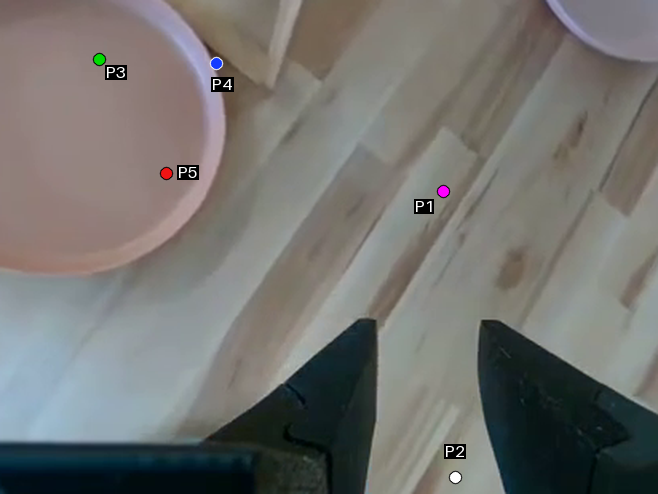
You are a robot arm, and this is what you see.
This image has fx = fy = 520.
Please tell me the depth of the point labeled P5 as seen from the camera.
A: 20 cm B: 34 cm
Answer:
B
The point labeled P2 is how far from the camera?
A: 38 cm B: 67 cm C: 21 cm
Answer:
A
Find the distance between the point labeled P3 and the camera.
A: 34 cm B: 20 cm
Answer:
A
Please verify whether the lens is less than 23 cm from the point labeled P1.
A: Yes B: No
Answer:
B
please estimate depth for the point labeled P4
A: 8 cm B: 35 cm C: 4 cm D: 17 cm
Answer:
B
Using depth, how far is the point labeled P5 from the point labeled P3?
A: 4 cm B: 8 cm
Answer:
B
